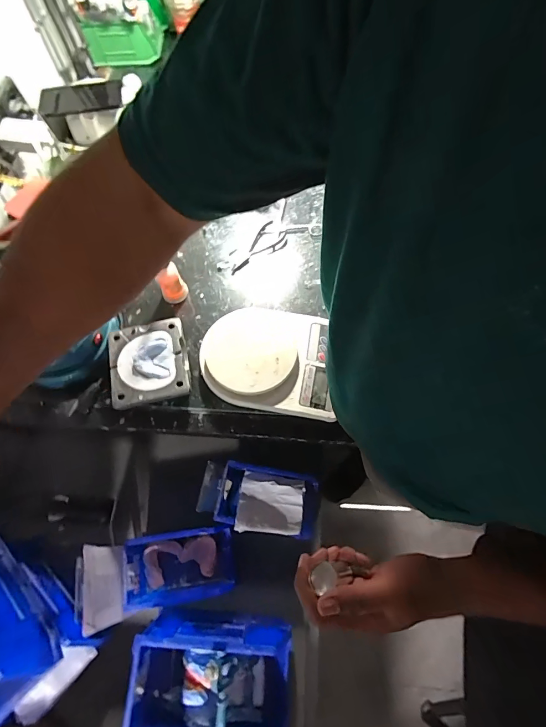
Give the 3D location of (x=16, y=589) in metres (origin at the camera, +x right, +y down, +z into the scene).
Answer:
(-0.367, 0.323, 0.511)

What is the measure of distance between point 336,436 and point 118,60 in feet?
3.39

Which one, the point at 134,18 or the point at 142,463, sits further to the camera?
the point at 134,18

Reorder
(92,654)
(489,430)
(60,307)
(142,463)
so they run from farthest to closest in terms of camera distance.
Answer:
(142,463)
(92,654)
(489,430)
(60,307)

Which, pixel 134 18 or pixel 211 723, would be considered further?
pixel 134 18

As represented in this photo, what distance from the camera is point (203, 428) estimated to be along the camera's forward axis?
553mm

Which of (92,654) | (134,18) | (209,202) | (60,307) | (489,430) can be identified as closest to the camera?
(209,202)

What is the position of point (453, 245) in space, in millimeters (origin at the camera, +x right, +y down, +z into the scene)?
(144, -94, 285)

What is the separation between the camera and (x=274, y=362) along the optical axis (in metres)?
0.55

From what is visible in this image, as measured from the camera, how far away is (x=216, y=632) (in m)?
0.54

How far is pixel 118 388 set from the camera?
0.53m

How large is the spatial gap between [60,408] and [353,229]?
490 millimetres

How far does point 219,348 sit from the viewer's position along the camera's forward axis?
57.3 cm

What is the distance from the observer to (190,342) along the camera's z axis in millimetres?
605

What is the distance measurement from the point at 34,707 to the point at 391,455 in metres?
0.62

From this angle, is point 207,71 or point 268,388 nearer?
point 207,71

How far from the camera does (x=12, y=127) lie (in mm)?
620

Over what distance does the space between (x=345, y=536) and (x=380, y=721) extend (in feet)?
1.67

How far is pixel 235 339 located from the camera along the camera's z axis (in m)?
0.58

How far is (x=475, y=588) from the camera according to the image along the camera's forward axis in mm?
306

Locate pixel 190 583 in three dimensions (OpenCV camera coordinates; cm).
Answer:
(-14.3, 38.3, 62.0)

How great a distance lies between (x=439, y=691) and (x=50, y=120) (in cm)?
178.6

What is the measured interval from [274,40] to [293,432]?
463 millimetres
